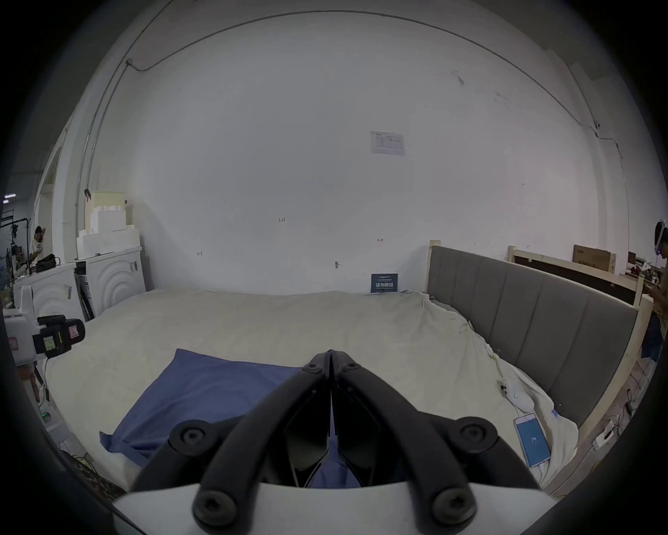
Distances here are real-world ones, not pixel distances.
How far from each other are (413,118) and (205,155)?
1493 mm

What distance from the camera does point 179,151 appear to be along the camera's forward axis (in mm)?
1054

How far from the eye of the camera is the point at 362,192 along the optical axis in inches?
45.54

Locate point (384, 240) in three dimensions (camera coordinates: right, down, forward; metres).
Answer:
(0.314, -0.176, 1.215)

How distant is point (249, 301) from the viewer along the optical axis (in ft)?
3.448

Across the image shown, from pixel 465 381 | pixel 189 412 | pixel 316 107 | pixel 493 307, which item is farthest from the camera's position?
pixel 316 107

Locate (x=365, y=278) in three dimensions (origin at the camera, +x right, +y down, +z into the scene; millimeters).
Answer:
(197, 64, 1260)

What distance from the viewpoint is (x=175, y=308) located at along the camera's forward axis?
0.862m

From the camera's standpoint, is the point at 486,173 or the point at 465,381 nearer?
the point at 465,381

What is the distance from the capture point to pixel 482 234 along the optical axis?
1.206 metres

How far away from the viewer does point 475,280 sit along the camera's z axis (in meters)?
0.675

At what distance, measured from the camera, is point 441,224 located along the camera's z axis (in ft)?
3.920

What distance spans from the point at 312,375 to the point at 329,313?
0.851 meters

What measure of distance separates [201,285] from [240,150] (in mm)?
1004

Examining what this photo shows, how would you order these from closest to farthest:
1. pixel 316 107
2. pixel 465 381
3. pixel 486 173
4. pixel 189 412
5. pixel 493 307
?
1. pixel 189 412
2. pixel 465 381
3. pixel 493 307
4. pixel 316 107
5. pixel 486 173

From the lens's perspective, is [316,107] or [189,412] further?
[316,107]

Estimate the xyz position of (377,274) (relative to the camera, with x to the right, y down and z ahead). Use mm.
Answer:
(277, 44, 1256)

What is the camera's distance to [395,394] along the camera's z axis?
63 mm

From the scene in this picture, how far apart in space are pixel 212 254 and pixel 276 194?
620mm

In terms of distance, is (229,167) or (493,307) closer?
(493,307)

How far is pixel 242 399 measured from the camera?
0.389m

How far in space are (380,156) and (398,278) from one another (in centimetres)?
79.6

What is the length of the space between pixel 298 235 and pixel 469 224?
1205 millimetres
